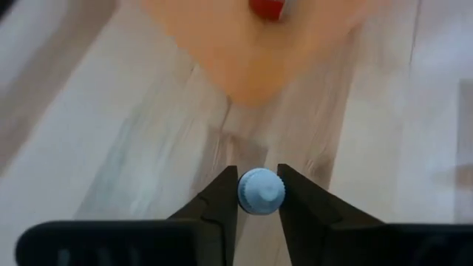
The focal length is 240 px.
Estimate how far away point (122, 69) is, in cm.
15.5
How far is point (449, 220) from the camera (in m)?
0.16
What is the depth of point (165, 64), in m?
0.16
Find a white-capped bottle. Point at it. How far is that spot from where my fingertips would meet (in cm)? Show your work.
Where the fingertips would meet: pixel (260, 177), depth ≈ 11.0 cm
White-capped bottle: pixel (260, 191), depth ≈ 8.5 cm
Ahead = object depth - fingertip depth = 8.5 - 11.0 = -2.5 cm
Right of the fingertips ≈ -0.2 cm
Down from the fingertips ≈ 0.1 cm
Straight-line distance = √(ahead² + right² + down²) = √((-2.5)² + (-0.2)² + 0.1²) = 2.5 cm
